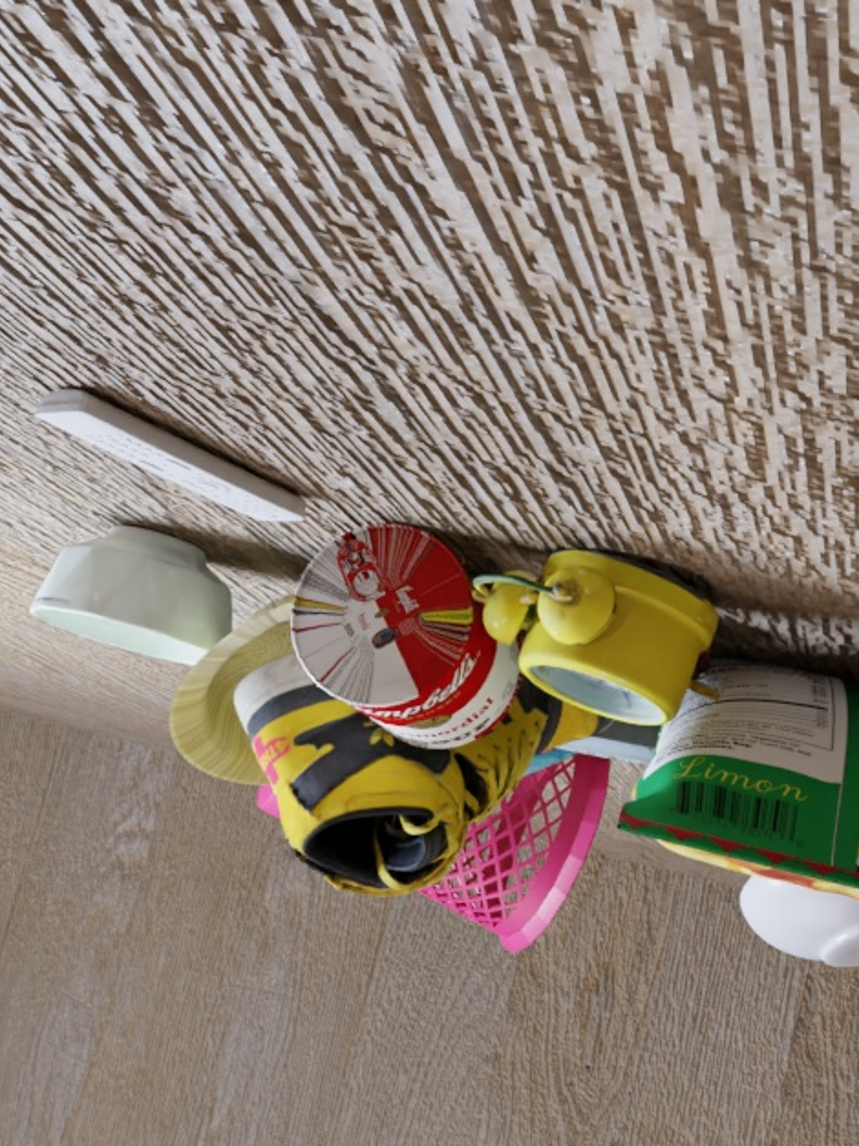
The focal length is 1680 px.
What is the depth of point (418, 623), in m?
0.77
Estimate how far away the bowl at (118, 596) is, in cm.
96.0
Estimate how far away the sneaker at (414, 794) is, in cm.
92.6
